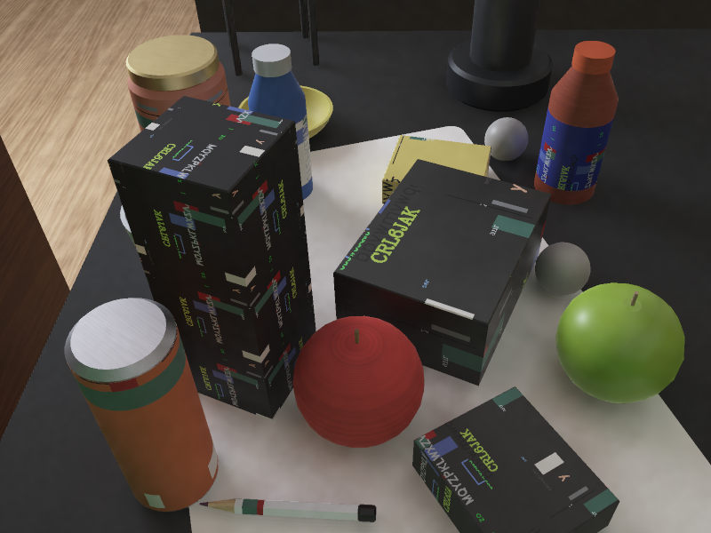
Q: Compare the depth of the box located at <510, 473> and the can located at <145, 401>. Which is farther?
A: box
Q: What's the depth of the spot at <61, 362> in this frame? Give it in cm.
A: 49.1
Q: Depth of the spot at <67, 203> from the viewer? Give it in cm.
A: 166.8
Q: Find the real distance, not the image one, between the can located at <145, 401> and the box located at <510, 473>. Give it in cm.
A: 20.2
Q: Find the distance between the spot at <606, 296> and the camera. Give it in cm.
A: 42.9
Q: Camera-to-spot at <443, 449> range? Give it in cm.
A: 39.9
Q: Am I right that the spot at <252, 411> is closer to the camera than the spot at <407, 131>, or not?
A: Yes.
